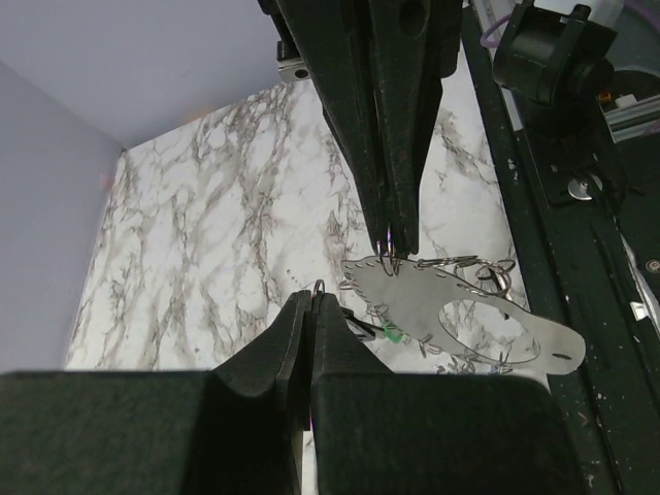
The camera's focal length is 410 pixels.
- the point at column 325, row 213 camera distance (cm): 54.5
- depth of the point at column 167, row 306 (cm): 60.9
- the point at column 220, row 123 distance from lens (cm): 74.2
- the point at column 575, row 295 camera distance (cm): 37.7
